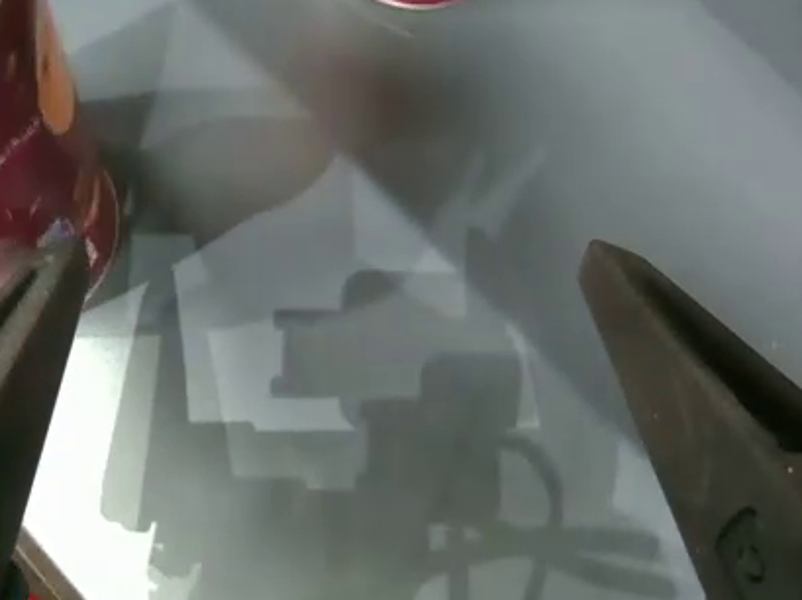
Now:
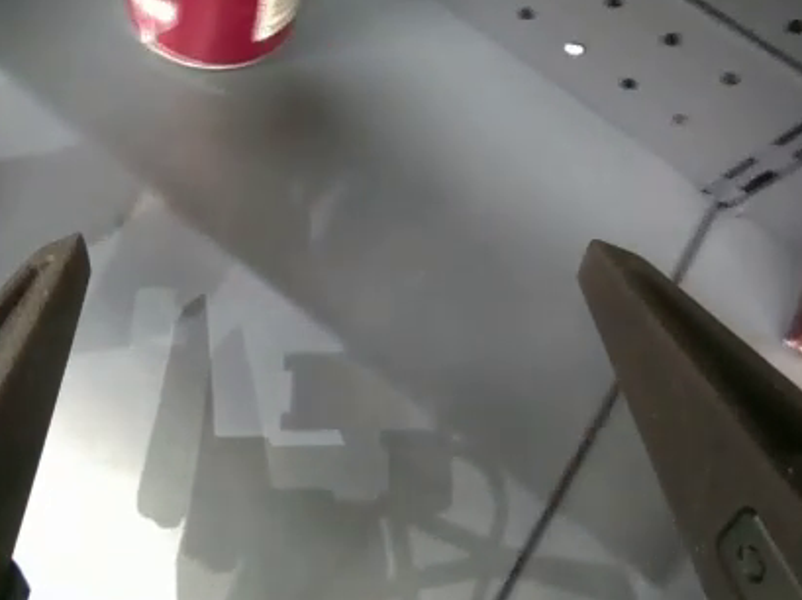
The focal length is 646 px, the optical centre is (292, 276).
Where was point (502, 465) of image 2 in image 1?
hidden
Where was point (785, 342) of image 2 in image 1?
out of view
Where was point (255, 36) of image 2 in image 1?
out of view
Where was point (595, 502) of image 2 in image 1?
hidden
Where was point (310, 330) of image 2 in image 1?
[503, 317]
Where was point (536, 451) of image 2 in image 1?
hidden
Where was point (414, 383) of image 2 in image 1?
[612, 391]
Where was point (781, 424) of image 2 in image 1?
on the gripper
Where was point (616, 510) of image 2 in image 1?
out of view
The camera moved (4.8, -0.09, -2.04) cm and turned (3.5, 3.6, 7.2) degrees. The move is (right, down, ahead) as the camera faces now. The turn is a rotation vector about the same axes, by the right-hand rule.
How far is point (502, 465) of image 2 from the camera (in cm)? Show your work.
In image 1: hidden, so can't triangulate
Estimated depth ≈ 21.3 cm
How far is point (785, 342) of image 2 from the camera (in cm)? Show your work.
In image 1: out of view, so can't triangulate
Estimated depth ≈ 25.6 cm
